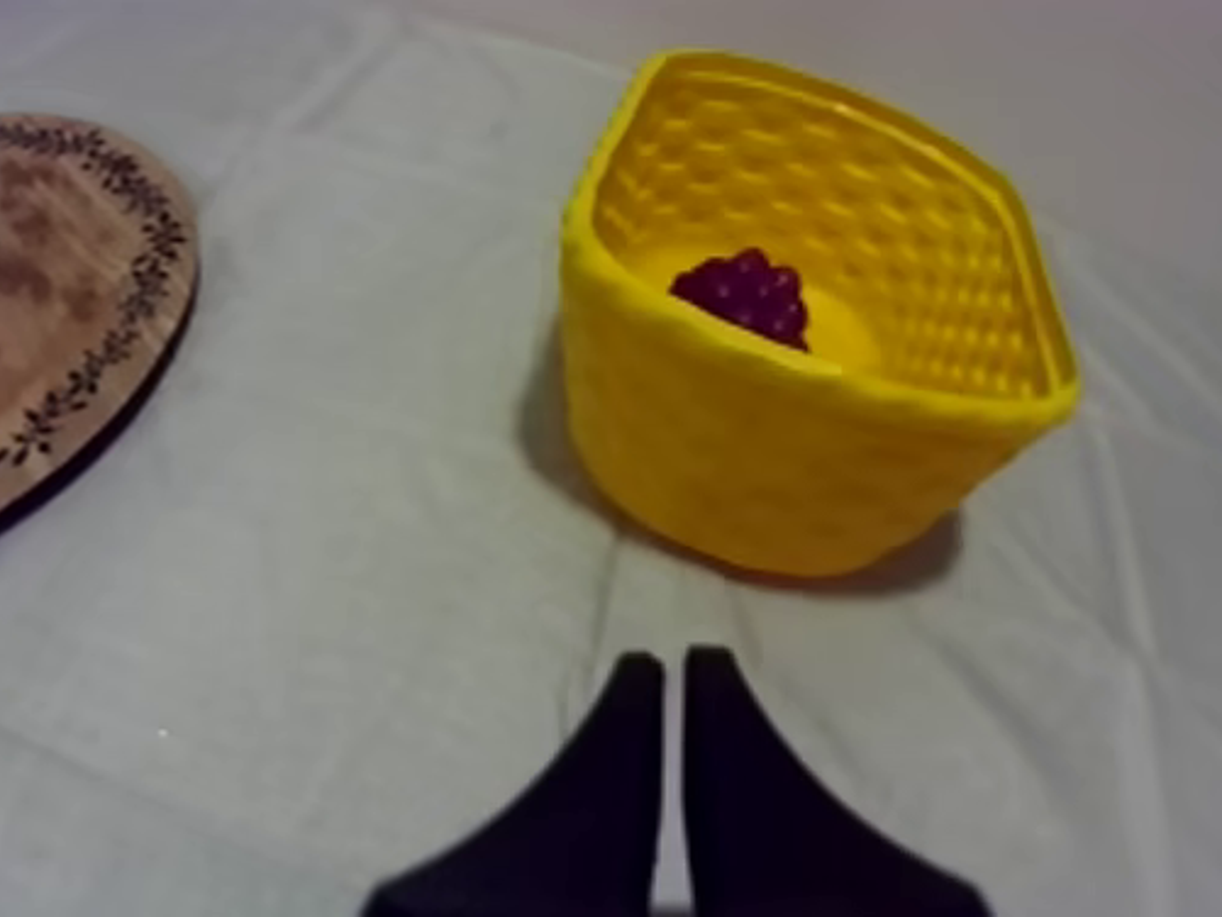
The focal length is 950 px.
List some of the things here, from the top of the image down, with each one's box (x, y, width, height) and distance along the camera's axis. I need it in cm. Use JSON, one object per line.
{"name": "yellow plastic basket", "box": [561, 51, 520, 525], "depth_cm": 42.0}
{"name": "purple toy grapes", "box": [671, 249, 136, 102], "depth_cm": 37.4}

